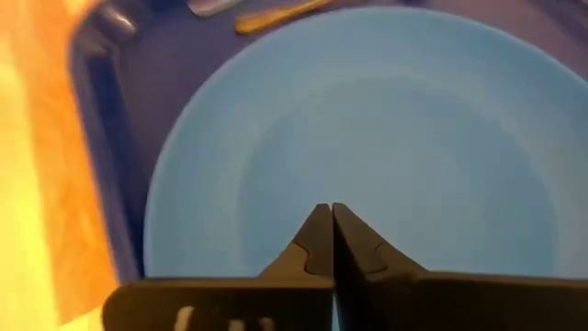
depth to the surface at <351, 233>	8.0 centimeters.
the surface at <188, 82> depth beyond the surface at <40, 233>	3.9 centimeters.
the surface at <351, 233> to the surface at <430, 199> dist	10.4 centimeters.
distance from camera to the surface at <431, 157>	17.5 centimeters.
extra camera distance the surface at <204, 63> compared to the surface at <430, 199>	5.2 centimeters.
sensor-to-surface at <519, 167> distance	16.9 centimeters.
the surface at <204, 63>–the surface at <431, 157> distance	16.8 centimeters.
